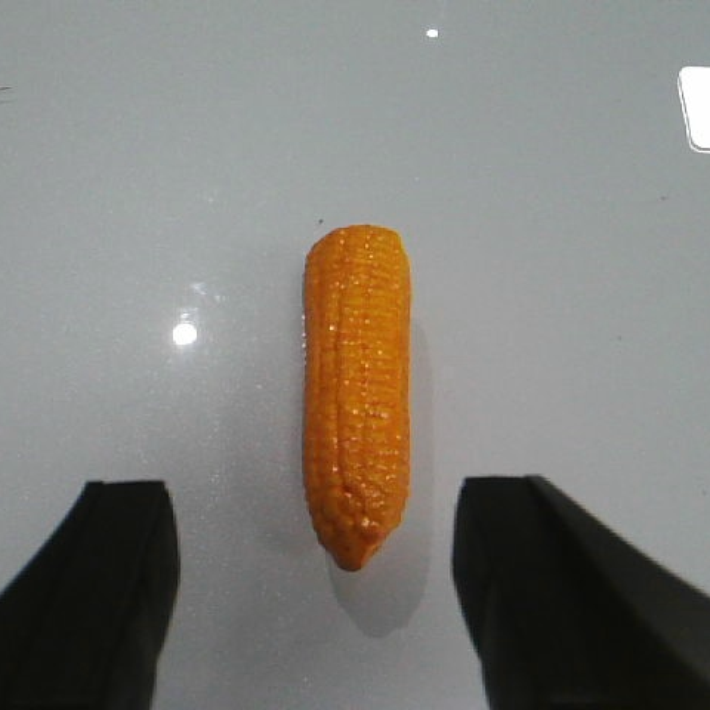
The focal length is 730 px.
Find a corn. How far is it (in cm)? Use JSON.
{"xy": [358, 266], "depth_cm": 28.0}
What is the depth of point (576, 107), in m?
0.384
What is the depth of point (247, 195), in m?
0.359
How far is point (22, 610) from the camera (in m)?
0.082
